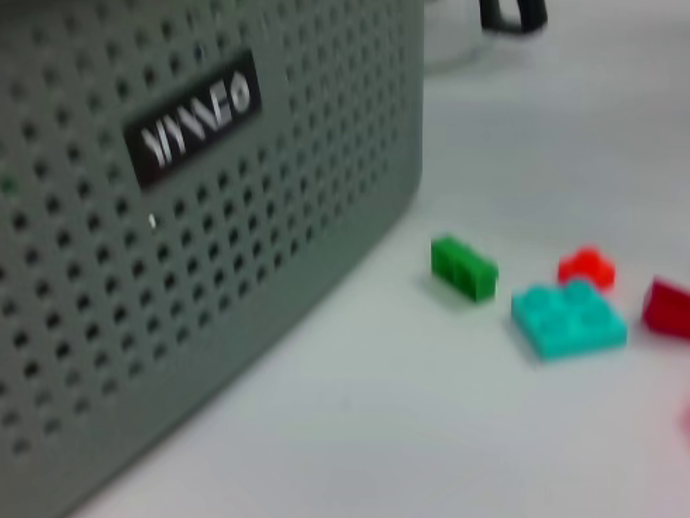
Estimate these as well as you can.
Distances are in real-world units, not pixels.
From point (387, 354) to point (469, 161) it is 17 cm.
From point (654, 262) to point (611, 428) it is 10 cm.
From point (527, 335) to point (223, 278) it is 12 cm.
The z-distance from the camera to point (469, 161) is 46 cm.
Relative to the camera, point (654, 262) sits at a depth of 36 cm.
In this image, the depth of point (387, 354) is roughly 33 cm.
